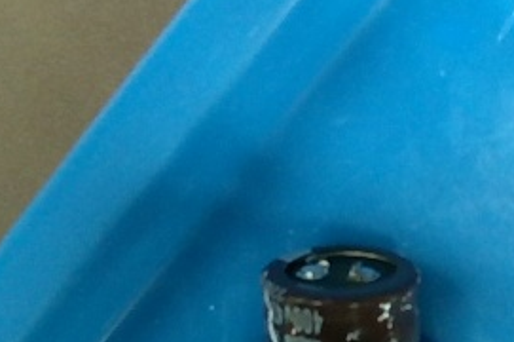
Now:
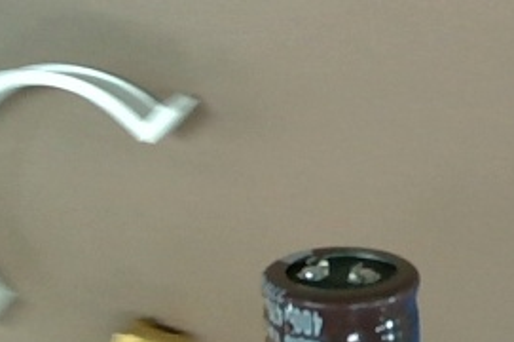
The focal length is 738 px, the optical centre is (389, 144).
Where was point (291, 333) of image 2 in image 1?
moved
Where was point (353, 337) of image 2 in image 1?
moved
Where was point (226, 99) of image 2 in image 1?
out of view
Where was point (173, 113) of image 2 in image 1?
out of view
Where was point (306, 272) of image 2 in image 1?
on the gripper
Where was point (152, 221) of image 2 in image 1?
out of view
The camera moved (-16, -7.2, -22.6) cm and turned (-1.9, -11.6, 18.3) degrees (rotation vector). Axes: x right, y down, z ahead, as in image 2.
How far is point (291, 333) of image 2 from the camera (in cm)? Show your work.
Same point in image 1: it moved, so can't triangulate
Depth: about 13.1 cm
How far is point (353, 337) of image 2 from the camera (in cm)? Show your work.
Same point in image 1: it moved, so can't triangulate
Depth: about 12.8 cm
